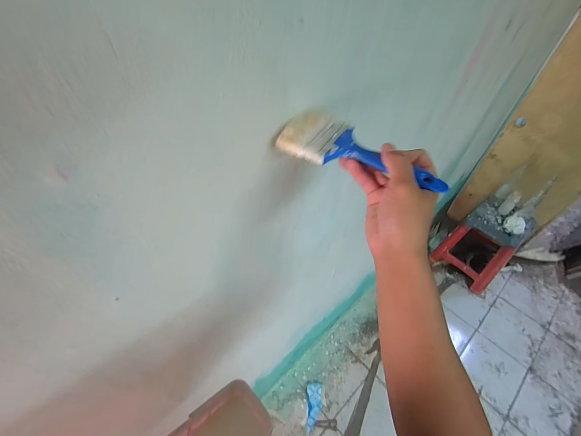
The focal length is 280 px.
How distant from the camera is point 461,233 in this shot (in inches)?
62.87

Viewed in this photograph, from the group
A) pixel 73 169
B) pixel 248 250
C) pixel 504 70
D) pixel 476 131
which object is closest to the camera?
pixel 73 169

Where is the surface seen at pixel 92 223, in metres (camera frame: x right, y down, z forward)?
(-0.179, 0.005, 0.257)

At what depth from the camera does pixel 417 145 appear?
777 millimetres

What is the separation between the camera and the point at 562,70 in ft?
4.624

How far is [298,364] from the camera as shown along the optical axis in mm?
1414

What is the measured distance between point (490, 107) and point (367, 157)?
112.0 cm

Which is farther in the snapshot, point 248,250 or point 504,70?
point 504,70

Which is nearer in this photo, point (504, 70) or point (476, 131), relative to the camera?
point (504, 70)

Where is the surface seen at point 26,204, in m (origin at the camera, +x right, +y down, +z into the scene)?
(-0.198, -0.010, 0.212)

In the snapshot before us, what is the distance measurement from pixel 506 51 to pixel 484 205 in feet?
2.934

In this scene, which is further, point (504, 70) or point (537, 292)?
point (537, 292)

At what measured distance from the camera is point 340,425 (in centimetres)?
125.5

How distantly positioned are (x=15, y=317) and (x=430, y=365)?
0.401 metres

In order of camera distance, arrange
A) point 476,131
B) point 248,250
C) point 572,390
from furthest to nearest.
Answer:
point 572,390 → point 476,131 → point 248,250

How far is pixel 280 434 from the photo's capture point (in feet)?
4.034

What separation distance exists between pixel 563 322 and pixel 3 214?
223.9 centimetres

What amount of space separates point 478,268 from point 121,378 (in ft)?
6.512

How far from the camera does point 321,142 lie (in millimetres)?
342

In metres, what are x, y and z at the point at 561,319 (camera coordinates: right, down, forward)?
(1.495, 0.557, 1.560)

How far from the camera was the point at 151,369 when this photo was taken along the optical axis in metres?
0.471

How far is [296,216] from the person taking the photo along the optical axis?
52.7 cm

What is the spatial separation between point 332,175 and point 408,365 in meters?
0.334
